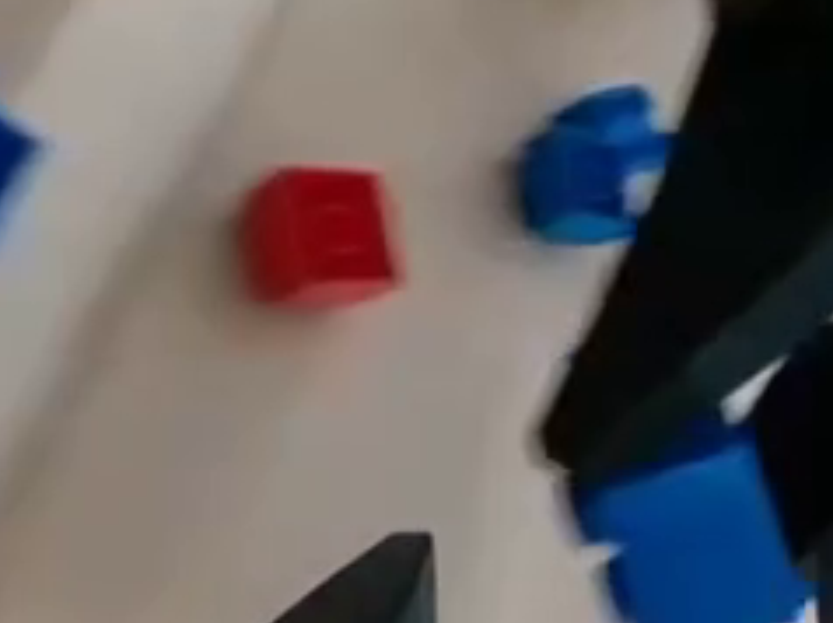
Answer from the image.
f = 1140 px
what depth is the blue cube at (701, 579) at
I'd estimate 0.153 meters.

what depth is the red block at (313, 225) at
I'd estimate 0.287 meters.

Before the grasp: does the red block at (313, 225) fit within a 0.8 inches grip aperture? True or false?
false

